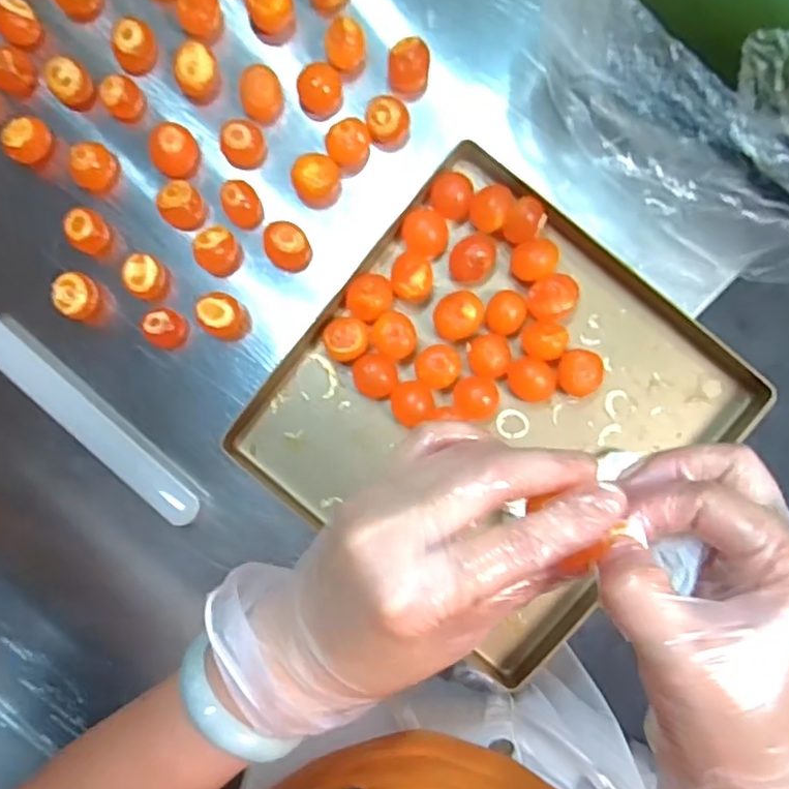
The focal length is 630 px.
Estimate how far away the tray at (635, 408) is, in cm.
45.9
